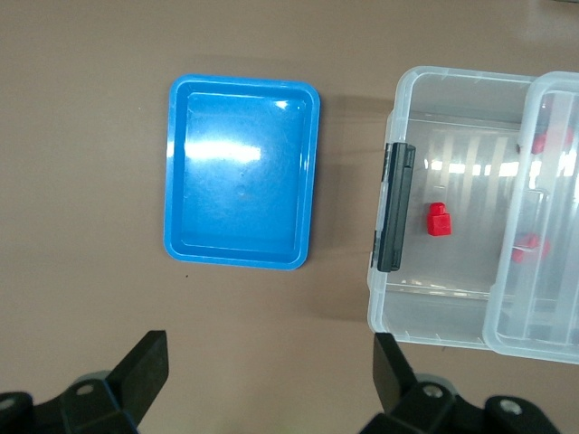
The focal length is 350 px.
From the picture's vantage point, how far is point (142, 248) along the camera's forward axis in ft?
2.211

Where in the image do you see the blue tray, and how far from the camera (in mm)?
(243, 173), 650 mm

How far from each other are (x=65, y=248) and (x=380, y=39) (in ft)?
2.328

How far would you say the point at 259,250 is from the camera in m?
0.667

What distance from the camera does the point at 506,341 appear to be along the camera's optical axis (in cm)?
49.3

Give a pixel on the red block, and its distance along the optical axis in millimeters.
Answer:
[438, 220], 612 millimeters

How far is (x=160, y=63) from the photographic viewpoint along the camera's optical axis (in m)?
0.634

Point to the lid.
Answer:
(552, 298)

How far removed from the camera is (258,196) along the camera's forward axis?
65.4 cm

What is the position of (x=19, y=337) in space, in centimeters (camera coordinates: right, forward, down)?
(-55.0, 70.1, 23.6)

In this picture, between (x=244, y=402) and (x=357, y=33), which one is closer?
(x=357, y=33)

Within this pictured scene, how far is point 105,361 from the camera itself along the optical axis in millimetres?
703

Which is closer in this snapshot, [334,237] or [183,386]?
[334,237]

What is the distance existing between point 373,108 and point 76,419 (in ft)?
2.079

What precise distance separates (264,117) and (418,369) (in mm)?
568

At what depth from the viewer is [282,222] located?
65.9cm

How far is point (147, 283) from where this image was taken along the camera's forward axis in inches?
26.83

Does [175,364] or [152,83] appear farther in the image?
[175,364]

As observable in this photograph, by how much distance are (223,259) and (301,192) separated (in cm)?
19.0

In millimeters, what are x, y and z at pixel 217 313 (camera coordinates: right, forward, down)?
(-146, 685, 181)
